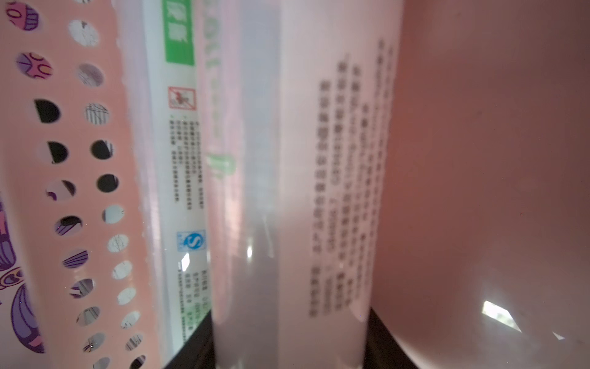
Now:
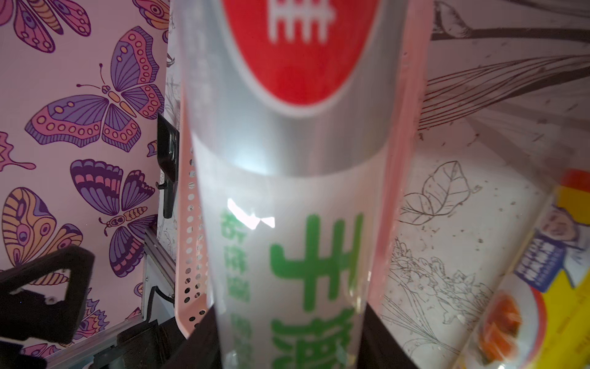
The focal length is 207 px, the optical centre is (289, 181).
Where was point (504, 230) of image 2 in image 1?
out of view
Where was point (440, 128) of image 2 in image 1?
out of view
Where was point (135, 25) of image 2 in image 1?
out of view
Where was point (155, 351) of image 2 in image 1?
out of view
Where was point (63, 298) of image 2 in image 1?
out of view
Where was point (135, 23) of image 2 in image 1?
out of view
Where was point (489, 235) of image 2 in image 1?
out of view
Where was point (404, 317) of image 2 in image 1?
out of view
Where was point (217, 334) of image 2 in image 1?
on the gripper
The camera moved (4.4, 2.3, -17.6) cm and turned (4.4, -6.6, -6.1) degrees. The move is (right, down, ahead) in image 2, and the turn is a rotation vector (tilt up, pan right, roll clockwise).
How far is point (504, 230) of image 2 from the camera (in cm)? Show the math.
In image 1: out of view, so can't triangulate
Depth ≈ 14.4 cm
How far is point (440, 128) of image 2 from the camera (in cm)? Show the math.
In image 1: out of view, so can't triangulate
Depth ≈ 16.3 cm
